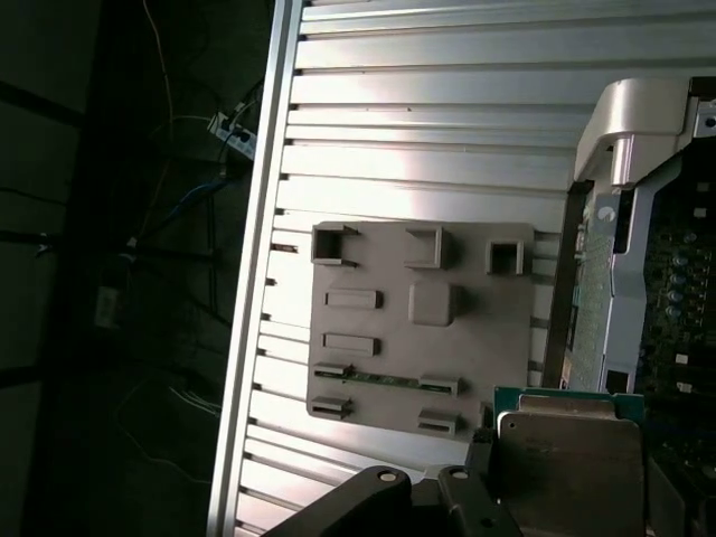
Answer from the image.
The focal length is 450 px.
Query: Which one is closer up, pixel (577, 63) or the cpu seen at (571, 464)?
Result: The cpu seen at (571, 464).
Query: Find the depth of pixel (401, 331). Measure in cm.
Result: About 33.1 cm.
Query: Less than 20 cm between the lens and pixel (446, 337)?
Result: No.
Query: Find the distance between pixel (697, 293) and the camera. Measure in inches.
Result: About 11.0 in.
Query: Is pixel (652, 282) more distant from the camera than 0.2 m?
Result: Yes.
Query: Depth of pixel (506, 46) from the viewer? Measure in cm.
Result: About 32.1 cm.
